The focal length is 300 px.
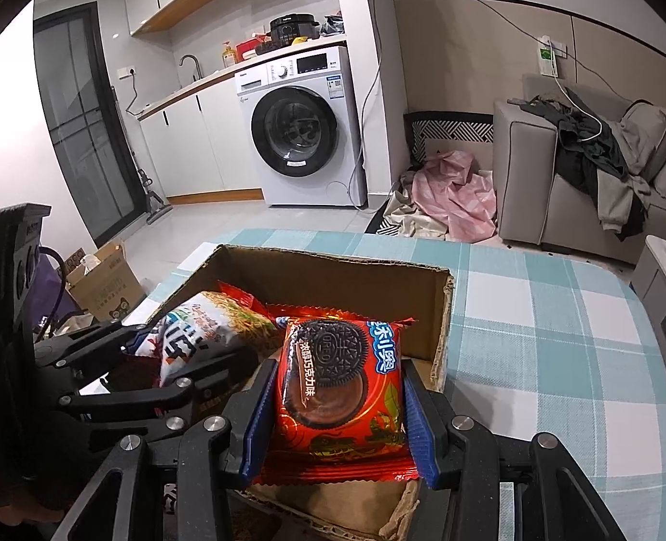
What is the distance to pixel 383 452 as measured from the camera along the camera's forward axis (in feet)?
0.285

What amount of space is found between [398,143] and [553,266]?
1.299 meters

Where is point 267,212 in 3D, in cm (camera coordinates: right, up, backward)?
(-38.2, 34.3, -168.9)

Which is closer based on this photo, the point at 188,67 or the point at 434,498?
the point at 434,498

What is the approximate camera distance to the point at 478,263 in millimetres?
335

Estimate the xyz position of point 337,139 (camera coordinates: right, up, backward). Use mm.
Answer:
(18, 617, -1296)

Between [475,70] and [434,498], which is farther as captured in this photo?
[475,70]

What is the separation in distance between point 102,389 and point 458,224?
127.8 centimetres

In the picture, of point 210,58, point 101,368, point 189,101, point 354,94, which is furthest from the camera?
point 210,58

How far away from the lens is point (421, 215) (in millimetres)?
1293

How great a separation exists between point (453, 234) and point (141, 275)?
1.601 m

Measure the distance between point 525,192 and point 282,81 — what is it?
116.3 cm

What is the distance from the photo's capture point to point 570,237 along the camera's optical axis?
888mm

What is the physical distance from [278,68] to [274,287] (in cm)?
136.1

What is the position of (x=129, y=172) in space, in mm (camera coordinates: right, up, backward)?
(-1614, 821, -1872)

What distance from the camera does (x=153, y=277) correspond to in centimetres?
137.6

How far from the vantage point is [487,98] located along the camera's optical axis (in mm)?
1314

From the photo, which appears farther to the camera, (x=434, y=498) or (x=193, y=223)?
(x=193, y=223)

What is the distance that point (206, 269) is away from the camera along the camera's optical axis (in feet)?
0.766

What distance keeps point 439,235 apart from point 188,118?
1.728 m

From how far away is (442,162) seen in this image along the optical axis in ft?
5.175

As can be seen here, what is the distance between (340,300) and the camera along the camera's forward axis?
0.220 metres

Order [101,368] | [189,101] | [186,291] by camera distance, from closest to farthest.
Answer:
[101,368]
[186,291]
[189,101]
